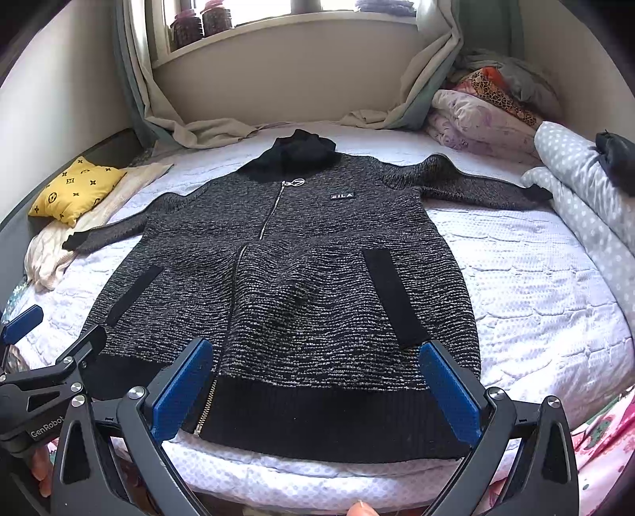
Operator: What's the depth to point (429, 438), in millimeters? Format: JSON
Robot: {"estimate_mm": 129}
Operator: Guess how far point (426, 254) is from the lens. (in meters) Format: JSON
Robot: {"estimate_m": 0.257}
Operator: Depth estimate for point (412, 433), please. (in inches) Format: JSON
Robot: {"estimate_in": 5.3}
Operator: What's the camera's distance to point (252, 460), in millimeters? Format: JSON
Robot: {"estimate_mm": 144}
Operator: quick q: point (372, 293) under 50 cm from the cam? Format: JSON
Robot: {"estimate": true}
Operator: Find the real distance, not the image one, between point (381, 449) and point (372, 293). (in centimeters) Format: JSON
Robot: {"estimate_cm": 13.7}
